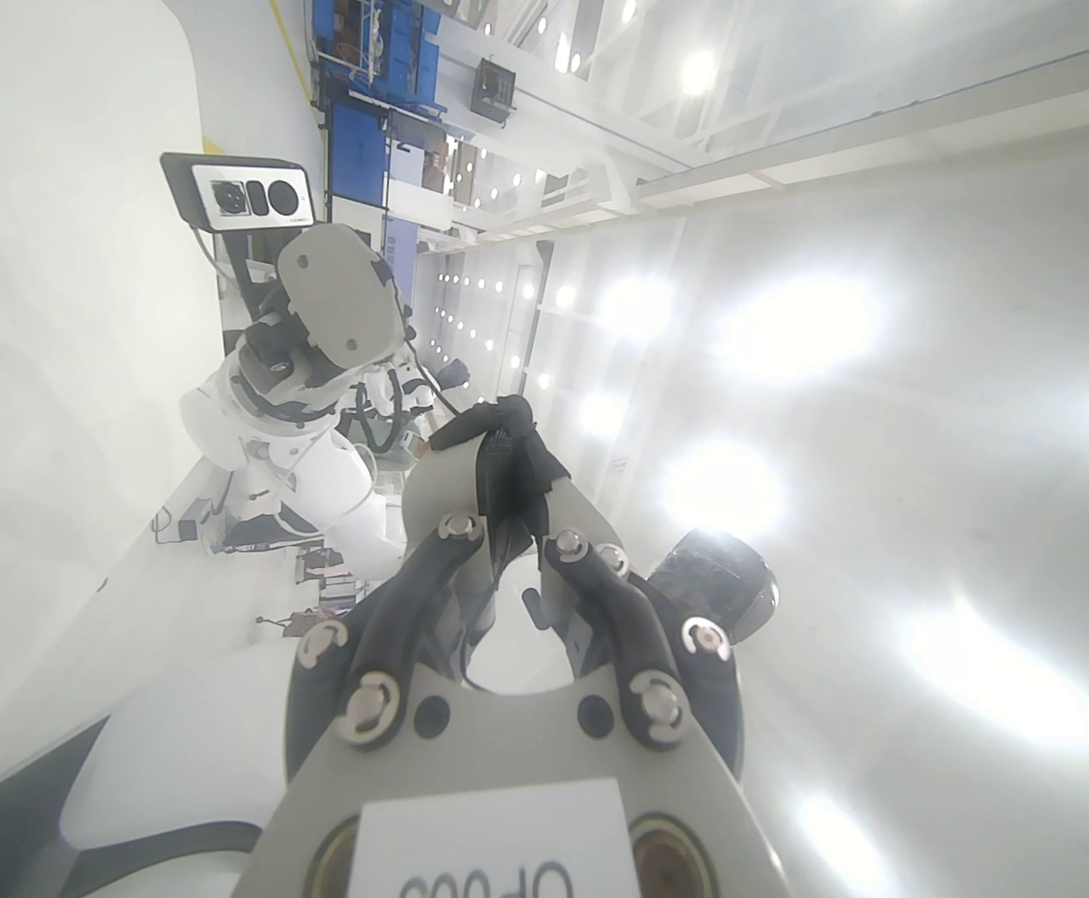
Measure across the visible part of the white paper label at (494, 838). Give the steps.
Physical span ≈ 3.5 cm
Edges: (356, 838), (629, 838)
Apparent span = 629 − 356 = 273 px
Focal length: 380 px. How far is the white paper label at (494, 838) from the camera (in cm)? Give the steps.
Distance = focal length × physical span / apparent span = 380 × 3.5 / 273 = 4.9 cm
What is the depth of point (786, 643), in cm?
398.5
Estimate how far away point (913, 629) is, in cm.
326.9
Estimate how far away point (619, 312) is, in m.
5.395
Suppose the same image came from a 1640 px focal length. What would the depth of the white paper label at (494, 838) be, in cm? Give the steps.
Distance = focal length × physical span / apparent span = 1640 × 3.5 / 273 = 21.0 cm
